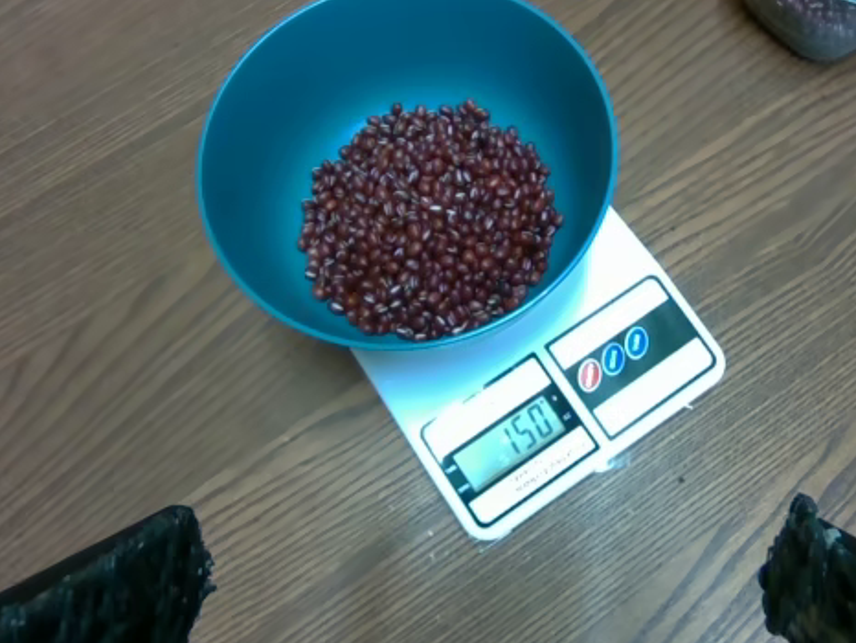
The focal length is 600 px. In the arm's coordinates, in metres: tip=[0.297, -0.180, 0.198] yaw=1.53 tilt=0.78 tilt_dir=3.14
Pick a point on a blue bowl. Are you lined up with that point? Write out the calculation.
Blue bowl: pixel (362, 54)
Going straight down, the gripper lands at: (509, 533)
Offset right in the image ≈ -0.070 m
Offset up in the image ≈ 0.217 m
Image right, in the arm's axes = (cos(yaw), sin(yaw)) = (cos(1.53), sin(1.53)) = (0.041, 0.999)
Image up, in the arm's axes = (-sin(yaw), cos(yaw)) = (-0.999, 0.041)
Move = offset right × image right + offset up × image up = -0.070 × (0.041, 0.999) + 0.217 × (-0.999, 0.041) = (-0.220, -0.061) m
Goal = tip + move = (0.297, -0.180) + (-0.220, -0.061) = (0.077, -0.241) m
Distance to move = √((-0.220)² + (-0.061)²) = 0.228 m
Lined up (within 0.02 m)? 0.228 ≥ 0.02, so no
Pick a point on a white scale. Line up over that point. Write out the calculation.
White scale: pixel (522, 403)
Going straight down, the gripper lands at: (509, 533)
Offset right in the image ≈ 0.007 m
Offset up in the image ≈ 0.060 m
Image right, in the arm's axes = (cos(yaw), sin(yaw)) = (cos(1.53), sin(1.53)) = (0.041, 0.999)
Image up, in the arm's axes = (-sin(yaw), cos(yaw)) = (-0.999, 0.041)
Move = offset right × image right + offset up × image up = 0.007 × (0.041, 0.999) + 0.060 × (-0.999, 0.041) = (-0.060, 0.009) m
Goal = tip + move = (0.297, -0.180) + (-0.060, 0.009) = (0.237, -0.171) m
Distance to move = √((-0.060)² + 0.009²) = 0.061 m
Lined up to begin with (within 0.02 m)? 0.061 ≥ 0.02, so no
